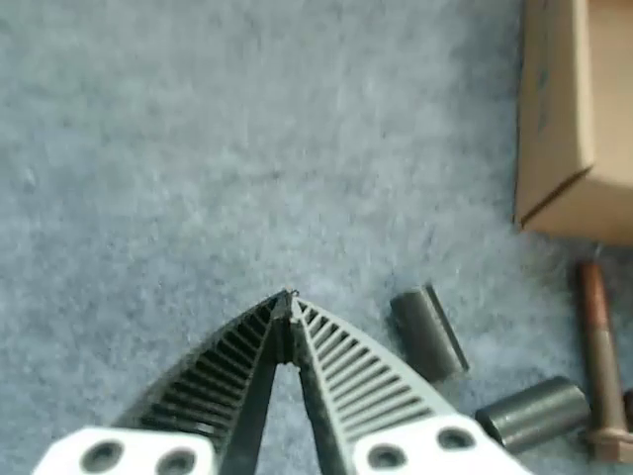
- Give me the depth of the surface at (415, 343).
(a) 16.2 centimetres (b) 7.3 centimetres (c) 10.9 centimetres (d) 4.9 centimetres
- a
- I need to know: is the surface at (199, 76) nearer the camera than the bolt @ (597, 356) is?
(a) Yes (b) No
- b
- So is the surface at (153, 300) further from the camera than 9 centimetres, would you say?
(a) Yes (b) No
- a
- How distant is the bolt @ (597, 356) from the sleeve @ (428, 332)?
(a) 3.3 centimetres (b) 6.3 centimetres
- b
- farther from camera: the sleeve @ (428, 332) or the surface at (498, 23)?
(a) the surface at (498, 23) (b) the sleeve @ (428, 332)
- a
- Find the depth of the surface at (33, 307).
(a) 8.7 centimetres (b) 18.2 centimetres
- b
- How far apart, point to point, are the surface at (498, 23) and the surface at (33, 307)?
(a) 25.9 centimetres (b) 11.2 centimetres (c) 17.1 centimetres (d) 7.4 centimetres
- a
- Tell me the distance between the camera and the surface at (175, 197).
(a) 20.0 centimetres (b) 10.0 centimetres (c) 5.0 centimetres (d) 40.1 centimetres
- a
